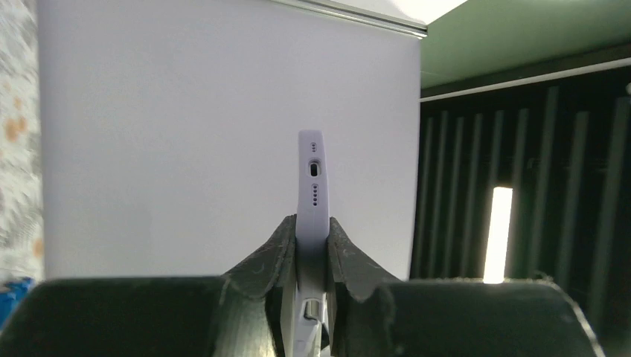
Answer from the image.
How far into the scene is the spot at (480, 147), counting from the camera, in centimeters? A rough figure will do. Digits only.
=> 215
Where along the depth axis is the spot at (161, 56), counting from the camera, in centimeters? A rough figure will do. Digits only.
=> 72
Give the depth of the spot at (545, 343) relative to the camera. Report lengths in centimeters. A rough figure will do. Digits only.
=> 3
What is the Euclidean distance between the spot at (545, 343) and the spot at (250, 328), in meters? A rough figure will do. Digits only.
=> 0.04
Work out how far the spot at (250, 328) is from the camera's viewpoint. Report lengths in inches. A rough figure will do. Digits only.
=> 2
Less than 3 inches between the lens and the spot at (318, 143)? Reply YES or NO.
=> NO.
